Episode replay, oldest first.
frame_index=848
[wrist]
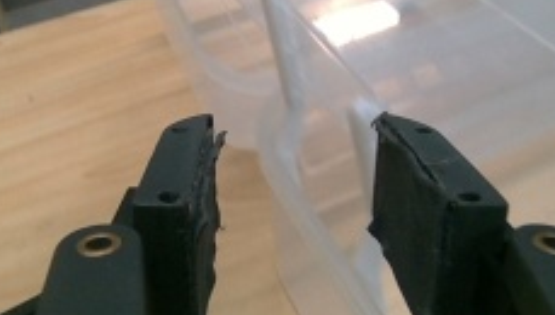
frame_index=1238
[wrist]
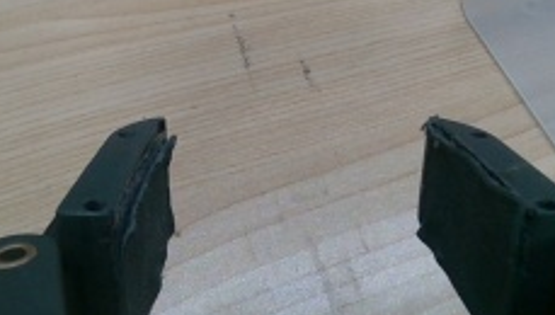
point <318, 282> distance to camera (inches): 6.6
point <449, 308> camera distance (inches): 6.5
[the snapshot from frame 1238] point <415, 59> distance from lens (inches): 8.1
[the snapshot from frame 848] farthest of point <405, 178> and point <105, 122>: point <105, 122>
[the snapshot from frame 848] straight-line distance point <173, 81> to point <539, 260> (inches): 13.4
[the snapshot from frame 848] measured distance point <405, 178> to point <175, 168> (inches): 1.5
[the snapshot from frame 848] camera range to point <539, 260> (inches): 2.7
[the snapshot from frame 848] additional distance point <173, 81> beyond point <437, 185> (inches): 11.8
